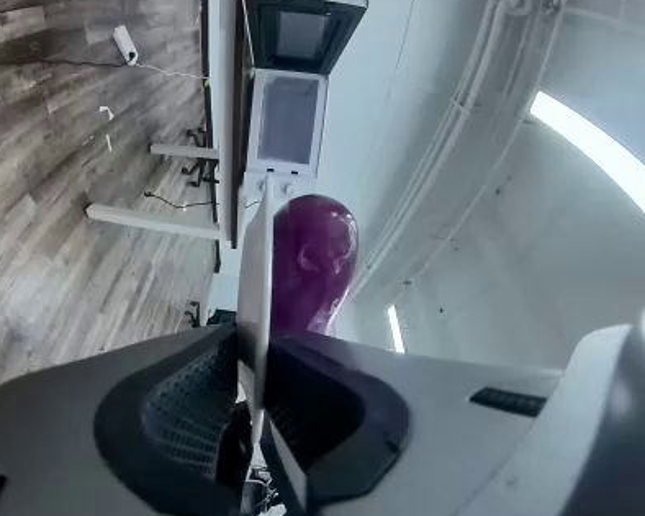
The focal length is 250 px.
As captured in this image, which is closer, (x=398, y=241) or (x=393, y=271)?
(x=398, y=241)

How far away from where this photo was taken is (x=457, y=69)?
7.483 ft

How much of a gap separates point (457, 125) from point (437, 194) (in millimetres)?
998

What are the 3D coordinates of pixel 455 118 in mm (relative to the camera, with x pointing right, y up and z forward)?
(1541, 1405, 2404)

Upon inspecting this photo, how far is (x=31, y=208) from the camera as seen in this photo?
0.480m

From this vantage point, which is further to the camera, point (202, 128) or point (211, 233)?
point (202, 128)

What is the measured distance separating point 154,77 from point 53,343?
5.460 feet

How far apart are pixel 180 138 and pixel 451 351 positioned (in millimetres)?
4305

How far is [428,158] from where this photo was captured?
9.326ft

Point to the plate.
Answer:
(256,256)

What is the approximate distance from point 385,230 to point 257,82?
3.409 metres

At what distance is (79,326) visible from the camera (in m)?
0.865

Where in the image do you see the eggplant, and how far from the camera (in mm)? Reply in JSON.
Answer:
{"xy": [313, 259], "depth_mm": 151}

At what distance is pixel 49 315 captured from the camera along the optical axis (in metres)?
0.655

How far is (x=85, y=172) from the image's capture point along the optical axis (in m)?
0.727

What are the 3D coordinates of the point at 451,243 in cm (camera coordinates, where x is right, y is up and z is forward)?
(192.9, 15.9, 374.3)

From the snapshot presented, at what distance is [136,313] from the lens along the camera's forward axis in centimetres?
150.5

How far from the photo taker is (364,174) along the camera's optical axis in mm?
3304

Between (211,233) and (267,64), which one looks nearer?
(267,64)
